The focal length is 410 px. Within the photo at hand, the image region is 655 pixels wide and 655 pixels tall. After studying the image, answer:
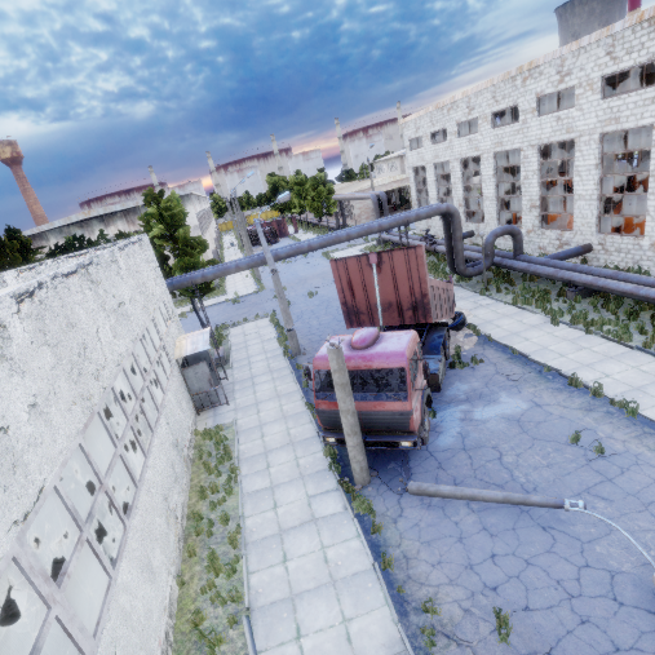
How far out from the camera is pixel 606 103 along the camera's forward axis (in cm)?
2223

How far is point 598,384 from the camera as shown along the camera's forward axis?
44.9ft

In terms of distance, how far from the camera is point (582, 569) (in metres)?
8.47

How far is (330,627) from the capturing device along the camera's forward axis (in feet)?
27.0

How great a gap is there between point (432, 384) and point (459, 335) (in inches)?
248

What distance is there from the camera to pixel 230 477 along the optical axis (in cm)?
1341

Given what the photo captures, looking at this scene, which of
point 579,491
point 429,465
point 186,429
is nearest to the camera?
point 579,491

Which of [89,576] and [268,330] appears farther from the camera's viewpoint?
[268,330]

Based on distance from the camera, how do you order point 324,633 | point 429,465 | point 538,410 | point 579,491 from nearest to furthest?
point 324,633 → point 579,491 → point 429,465 → point 538,410

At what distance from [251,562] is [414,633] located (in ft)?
14.3

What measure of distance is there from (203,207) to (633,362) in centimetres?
6221

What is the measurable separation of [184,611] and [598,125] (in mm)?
27768

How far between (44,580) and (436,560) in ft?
25.5

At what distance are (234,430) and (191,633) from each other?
27.3 ft

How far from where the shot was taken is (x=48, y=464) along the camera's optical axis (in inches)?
246

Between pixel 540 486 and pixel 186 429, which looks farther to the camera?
pixel 186 429

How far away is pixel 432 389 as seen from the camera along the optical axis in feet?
48.2

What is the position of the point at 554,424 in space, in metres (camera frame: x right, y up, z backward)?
(6.91, -3.01, -12.89)

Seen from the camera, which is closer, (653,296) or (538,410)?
(538,410)

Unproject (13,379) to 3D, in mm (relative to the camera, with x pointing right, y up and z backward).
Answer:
(-4903, -811, -6111)

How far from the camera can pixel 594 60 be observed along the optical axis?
73.1 feet

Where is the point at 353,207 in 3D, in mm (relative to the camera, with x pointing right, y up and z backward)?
(3521, 16999, -61294)

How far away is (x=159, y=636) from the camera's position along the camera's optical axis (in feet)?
26.2
